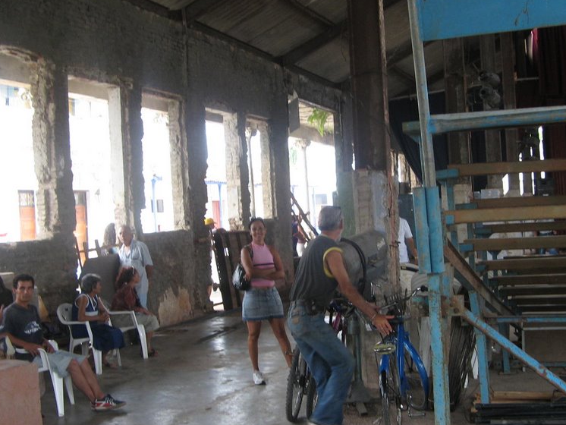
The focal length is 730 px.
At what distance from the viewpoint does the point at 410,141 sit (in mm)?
24347

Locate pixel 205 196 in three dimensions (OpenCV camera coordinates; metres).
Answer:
(-1.32, -0.28, 12.67)

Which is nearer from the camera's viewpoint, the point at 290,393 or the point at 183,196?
the point at 290,393

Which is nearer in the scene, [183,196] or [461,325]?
[461,325]

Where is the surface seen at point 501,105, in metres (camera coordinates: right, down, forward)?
(4.70, -2.31, 15.64)

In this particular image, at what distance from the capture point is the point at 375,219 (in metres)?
7.37

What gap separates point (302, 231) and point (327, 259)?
12909 mm

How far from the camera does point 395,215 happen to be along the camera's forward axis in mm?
7592

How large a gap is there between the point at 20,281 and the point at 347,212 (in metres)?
3.26

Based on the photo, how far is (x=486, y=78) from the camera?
1218 centimetres

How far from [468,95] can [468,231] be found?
8433mm

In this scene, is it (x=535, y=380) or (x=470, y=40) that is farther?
(x=470, y=40)

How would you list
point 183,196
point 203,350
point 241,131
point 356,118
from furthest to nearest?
1. point 241,131
2. point 183,196
3. point 203,350
4. point 356,118

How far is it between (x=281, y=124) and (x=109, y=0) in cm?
632

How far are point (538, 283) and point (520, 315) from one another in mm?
379

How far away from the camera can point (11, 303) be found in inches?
287

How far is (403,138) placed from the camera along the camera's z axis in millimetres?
23893

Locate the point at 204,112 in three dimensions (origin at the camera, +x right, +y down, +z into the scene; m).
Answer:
(-1.35, -1.72, 12.72)

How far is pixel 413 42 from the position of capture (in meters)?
3.06

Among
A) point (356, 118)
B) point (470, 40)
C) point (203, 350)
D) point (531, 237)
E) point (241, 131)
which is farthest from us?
point (470, 40)

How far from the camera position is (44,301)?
8.91 m

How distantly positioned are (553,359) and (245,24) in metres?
8.91

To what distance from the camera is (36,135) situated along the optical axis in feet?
30.1
